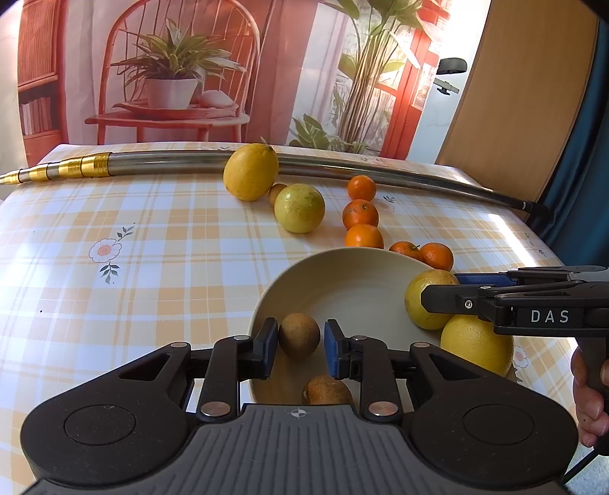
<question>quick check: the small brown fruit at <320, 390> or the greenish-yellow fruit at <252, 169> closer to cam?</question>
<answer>the small brown fruit</answer>
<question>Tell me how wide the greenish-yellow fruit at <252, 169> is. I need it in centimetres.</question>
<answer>5.2 cm</answer>
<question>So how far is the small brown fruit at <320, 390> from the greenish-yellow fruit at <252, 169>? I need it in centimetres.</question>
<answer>20.9 cm</answer>
